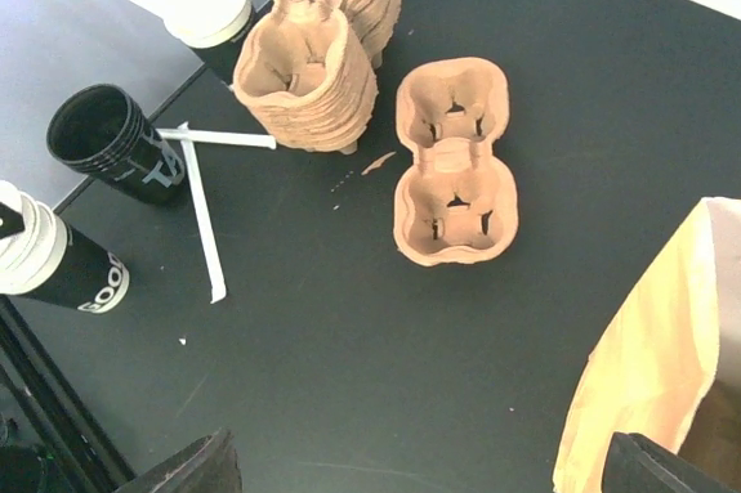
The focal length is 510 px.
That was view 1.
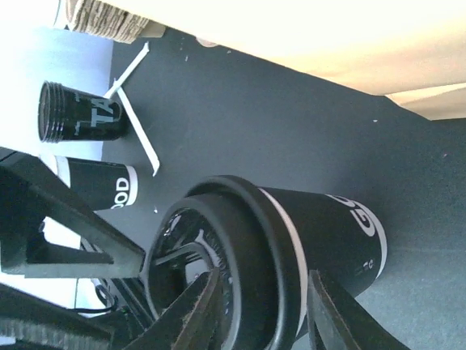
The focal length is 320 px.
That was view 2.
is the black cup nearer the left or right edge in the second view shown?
Left.
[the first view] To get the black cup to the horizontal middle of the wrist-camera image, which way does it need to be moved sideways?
Right.
